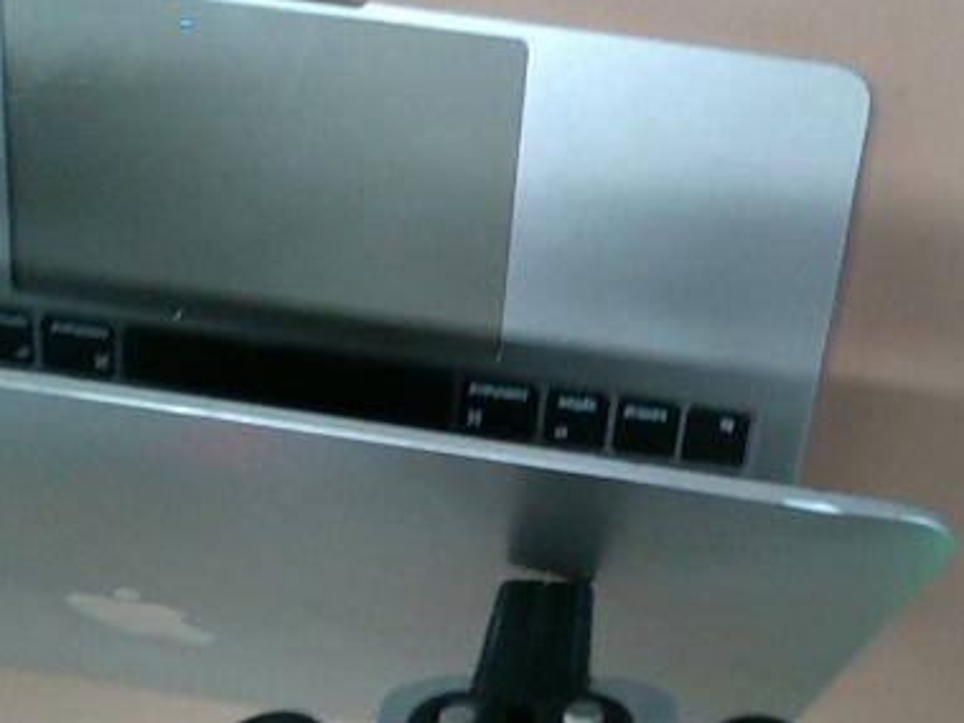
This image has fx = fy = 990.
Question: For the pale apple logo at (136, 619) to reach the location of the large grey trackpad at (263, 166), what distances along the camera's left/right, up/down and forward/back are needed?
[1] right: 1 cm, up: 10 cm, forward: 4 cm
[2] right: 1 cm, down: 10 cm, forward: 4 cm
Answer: [1] right: 1 cm, up: 10 cm, forward: 4 cm

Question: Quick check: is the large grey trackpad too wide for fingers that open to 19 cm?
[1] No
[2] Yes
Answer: [1] No

